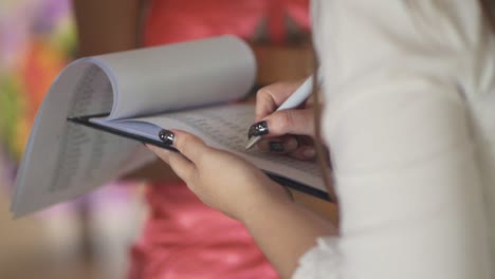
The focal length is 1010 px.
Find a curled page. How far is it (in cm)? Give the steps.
Location: (120, 97)
Edges: (16, 180), (240, 40)
Apparent size = √((240 - 16)² + (180 - 40)²) = 264 px
Actual size ≈ 28.7 cm
Depth = focal length × actual size / apparent size = 1010 × 28.7 / 264 = 109.8 cm
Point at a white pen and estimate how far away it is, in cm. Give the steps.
Location: (289, 105)
Edges: (245, 149), (312, 76)
Apparent size = √((312 - 245)² + (149 - 76)²) = 99 px
Actual size ≈ 9.4 cm
Depth = focal length × actual size / apparent size = 1010 × 9.4 / 99 = 95.9 cm
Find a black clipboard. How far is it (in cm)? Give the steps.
Location: (162, 145)
Edges: (69, 117), (329, 198)
Apparent size = √((329 - 69)² + (198 - 117)²) = 272 px
Actual size ≈ 24.9 cm
Depth = focal length × actual size / apparent size = 1010 × 24.9 / 272 = 92.5 cm
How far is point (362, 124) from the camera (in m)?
0.77
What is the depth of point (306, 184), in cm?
91.5
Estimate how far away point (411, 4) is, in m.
0.78
